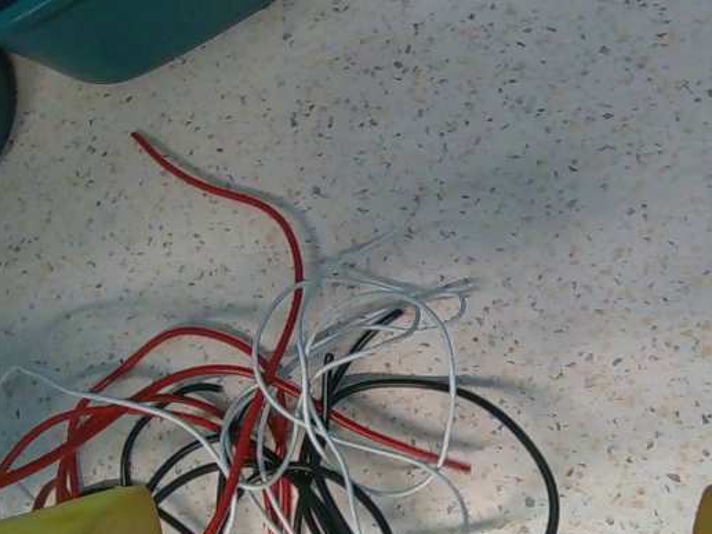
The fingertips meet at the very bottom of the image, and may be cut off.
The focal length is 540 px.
gripper advance to level with the teal tray at (127, 28): 15.2 centimeters.
the teal tray at (127, 28) lateral offset from the gripper axis: Left by 10.8 centimeters.
Image-frame vertical shift to point the jaws at the teal tray at (127, 28): Up.
